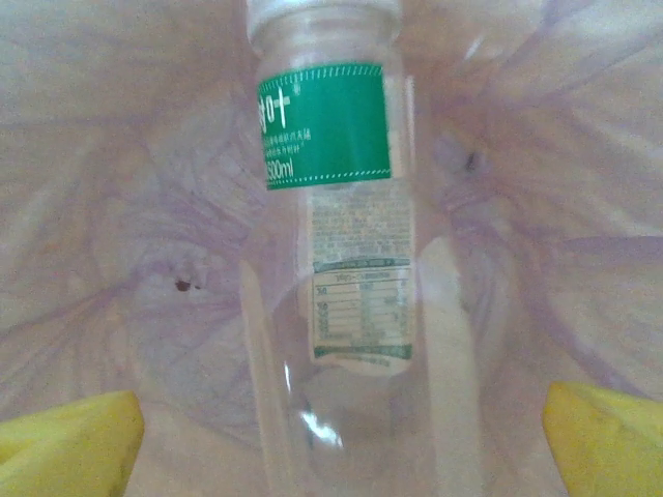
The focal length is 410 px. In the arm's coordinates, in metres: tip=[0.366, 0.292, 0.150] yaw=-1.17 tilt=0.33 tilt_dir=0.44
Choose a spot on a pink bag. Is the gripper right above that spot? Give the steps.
Pink bag: at (114, 154)
Going straight down, the gripper lands at: (342, 292)
Gap right in the image ~ -0.116 m
Gap up in the image ~ 0.075 m
Image right, in the arm's axes = (cos(yaw), sin(yaw)) = (cos(-1.17), sin(-1.17)) = (0.390, -0.921)
Image up, in the arm's axes = (-sin(yaw), cos(yaw)) = (0.921, 0.390)
Move = gap right * image right + gap up * image up = -0.116 * (0.390, -0.921) + 0.075 * (0.921, 0.390) = (0.024, 0.136) m
New position = tip + move = (0.366, 0.292) + (0.024, 0.136) = (0.390, 0.428) m
Distance to move = sqrt(0.024**2 + 0.136**2) = 0.138 m
Lined up (within 0.02 m)? 0.138 >= 0.02, so no
